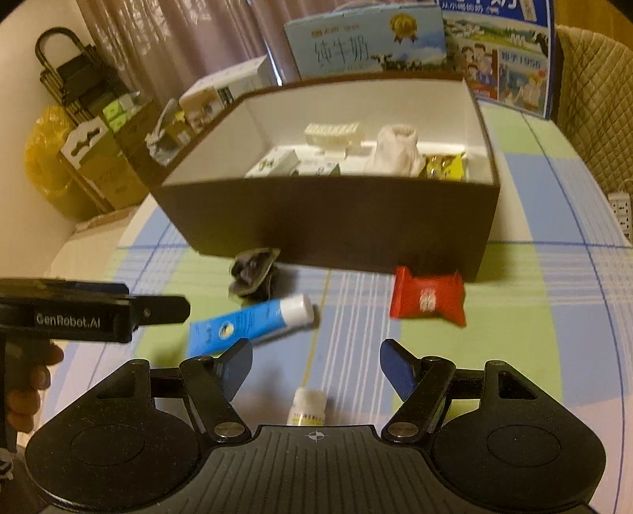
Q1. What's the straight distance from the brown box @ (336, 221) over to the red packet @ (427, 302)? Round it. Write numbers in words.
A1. Ten centimetres.

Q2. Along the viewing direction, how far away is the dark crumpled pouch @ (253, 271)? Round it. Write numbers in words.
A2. Twenty-seven centimetres.

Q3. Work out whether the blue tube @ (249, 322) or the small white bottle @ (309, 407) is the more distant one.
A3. The blue tube.

